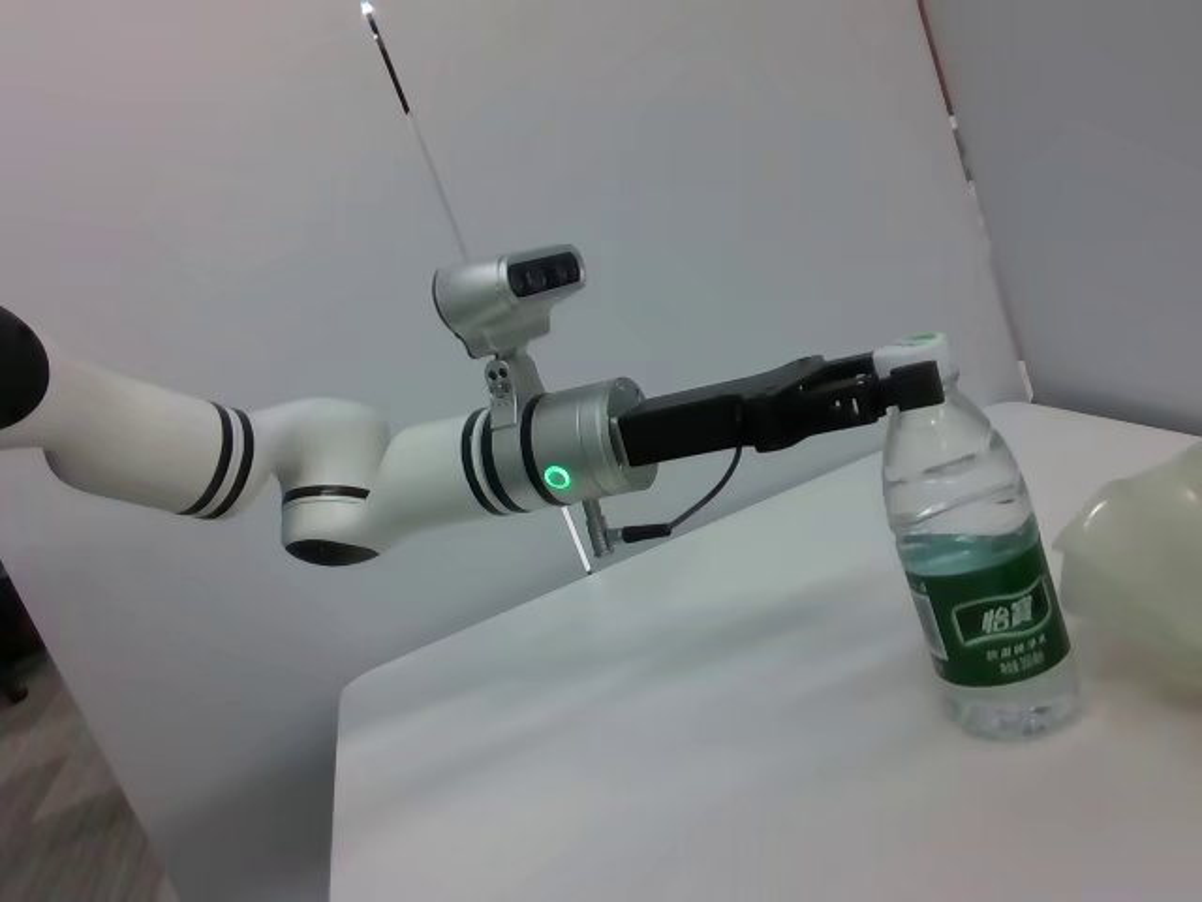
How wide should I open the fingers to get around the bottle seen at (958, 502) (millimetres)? 57 mm
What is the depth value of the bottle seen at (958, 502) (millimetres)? 480 mm
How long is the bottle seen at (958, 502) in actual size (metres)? 0.182 m
